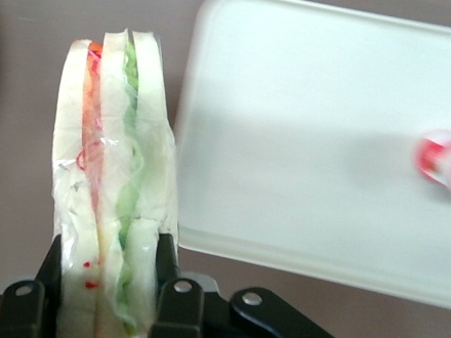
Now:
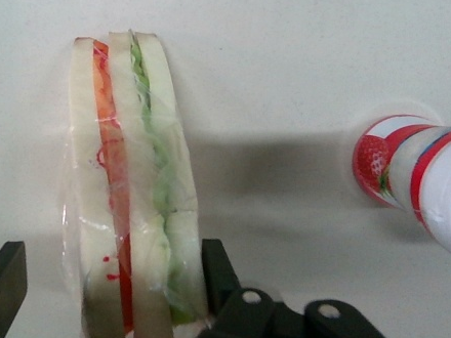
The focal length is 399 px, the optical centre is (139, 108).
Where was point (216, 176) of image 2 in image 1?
[336, 148]
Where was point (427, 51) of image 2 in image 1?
out of view
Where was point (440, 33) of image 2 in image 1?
out of view
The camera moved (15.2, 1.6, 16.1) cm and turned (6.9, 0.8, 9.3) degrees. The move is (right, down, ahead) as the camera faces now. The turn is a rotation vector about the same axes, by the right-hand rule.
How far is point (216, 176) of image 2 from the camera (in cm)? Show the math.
In image 1: (336, 148)
Lens distortion: small
With the camera's turn undone = (336, 148) rotated by (-6.9, -0.8, -9.3) degrees = (340, 164)
Parallax in x = 340 − 216 = 124 px
Pixels from centre = 340 − 139 = 201 px
Depth = (focal length × move right − pixels from centre × move ahead) ÷ parallax = (399 × 15.2 − 201 × 16.1) ÷ 124 = (6064.8 − 3236.1) ÷ 124 = 2828.7 ÷ 124 = 22.8 cm
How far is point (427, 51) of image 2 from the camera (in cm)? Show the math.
In image 1: out of view, so can't triangulate
Estimated depth ≈ 21.4 cm
